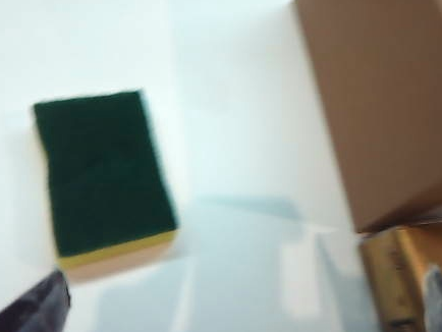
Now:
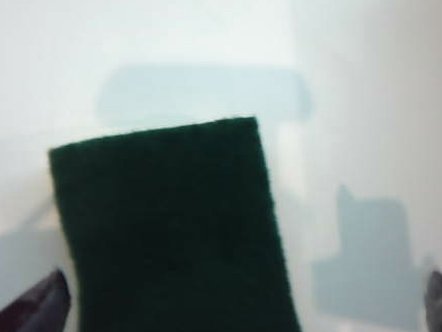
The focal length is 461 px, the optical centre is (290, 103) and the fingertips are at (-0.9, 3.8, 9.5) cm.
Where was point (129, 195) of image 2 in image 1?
[71, 124]
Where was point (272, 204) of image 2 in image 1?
[148, 131]
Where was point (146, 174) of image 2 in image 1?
[79, 116]
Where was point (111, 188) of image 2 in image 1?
[62, 121]
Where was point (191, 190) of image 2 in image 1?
[104, 124]
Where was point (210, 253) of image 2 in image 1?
[115, 153]
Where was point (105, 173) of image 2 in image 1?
[59, 115]
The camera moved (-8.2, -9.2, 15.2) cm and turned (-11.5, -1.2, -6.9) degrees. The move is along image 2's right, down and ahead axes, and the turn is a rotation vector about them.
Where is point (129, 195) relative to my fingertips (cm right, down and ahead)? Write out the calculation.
In image 1: (71, 124)
Lens distortion: small
Without the rotation = (71, 124) rotated by (11.5, 1.2, 6.9) degrees = (84, 5)
Disparity in y = 5 - 195 = -190 px
Pixels from centre = 5 - 103 = -98 px
Depth = (focal length · move down - pixels from centre · move ahead) / disparity = (461 · (-9.2) - (-98) · 15.2) / (-190) = (-4241.2 - (-1489.6)) / (-190) = -2751.6 / (-190) = 14.5 cm
Right of the camera = (x - centre x) · depth / focal length = (129 - 290) · 14.5 / 461 = -5.1 cm
Down from the camera = (y - centre y) · depth / focal length = (195 - 103) · 14.5 / 461 = 2.9 cm
From the fingertips = (right, down, depth) - fingertips = (-5.1, 2.9, 14.5) - (-0.9, 3.8, 9.5) = (-4.2, -0.9, 5.0) cm
If I closed now, would that point be between the fingertips? no
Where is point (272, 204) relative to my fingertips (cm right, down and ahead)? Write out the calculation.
In image 1: (148, 131)
Lens distortion: small
Without the rotation = (148, 131) rotated by (11.5, 1.2, 6.9) degrees = (160, 21)
Disparity in y = 21 - 204 = -183 px
Pixels from centre = 21 - 103 = -82 px
Depth = (focal length · move down - pixels from centre · move ahead) / disparity = (461 · (-9.2) - (-82) · 15.2) / (-183) = (-4241.2 - (-1246.4)) / (-183) = -2994.8 / (-183) = 16.4 cm
Right of the camera = (x - centre x) · depth / focal length = (272 - 290) · 16.4 / 461 = -0.6 cm
Down from the camera = (y - centre y) · depth / focal length = (204 - 103) · 16.4 / 461 = 3.6 cm
From the fingertips = (right, down, depth) - fingertips = (-0.6, 3.6, 16.4) - (-0.9, 3.8, 9.5) = (0.3, -0.2, 6.9) cm
If I closed now, would that point be between the fingertips? no
